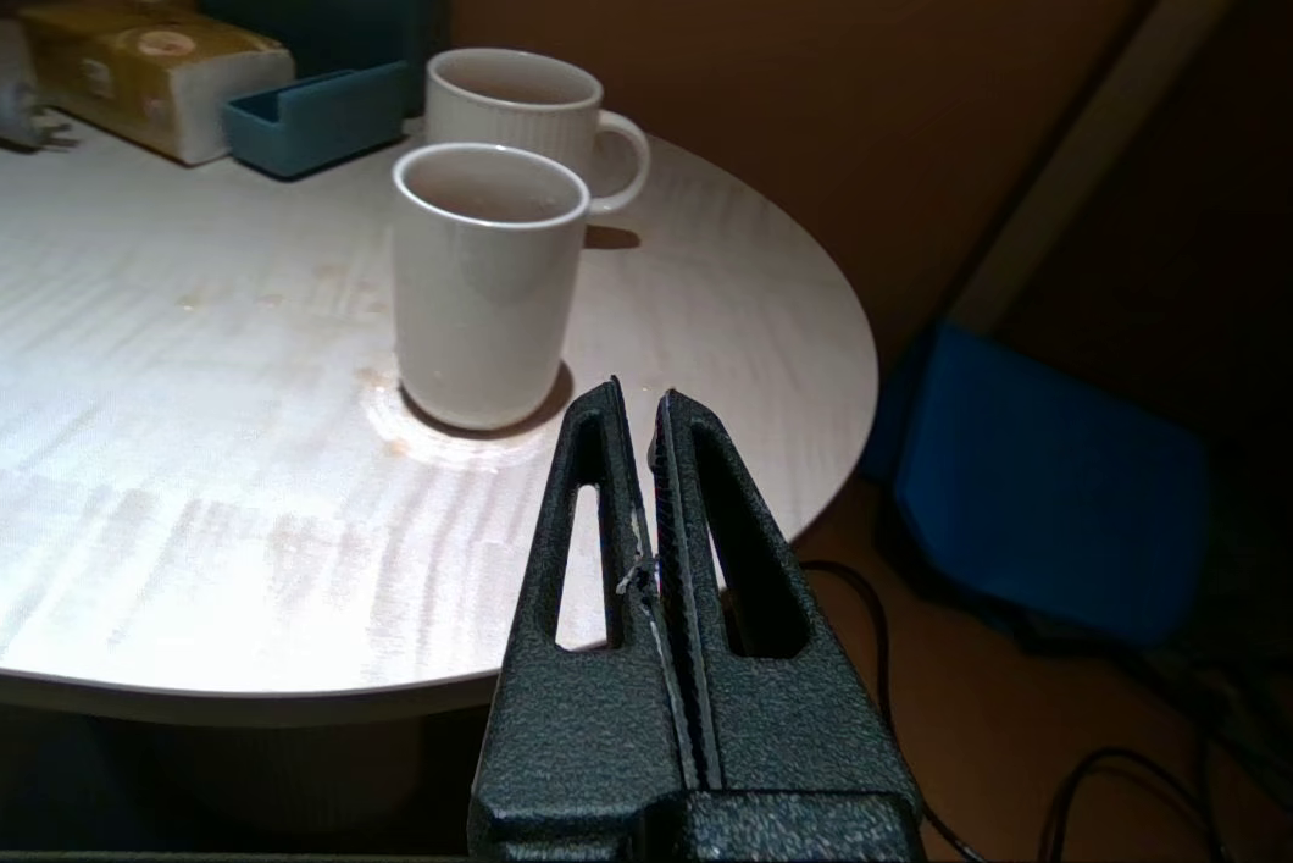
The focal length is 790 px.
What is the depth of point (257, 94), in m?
0.507
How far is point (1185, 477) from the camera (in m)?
0.739
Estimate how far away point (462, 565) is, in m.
0.286
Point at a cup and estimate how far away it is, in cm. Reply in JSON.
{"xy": [486, 288], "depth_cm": 27.6}
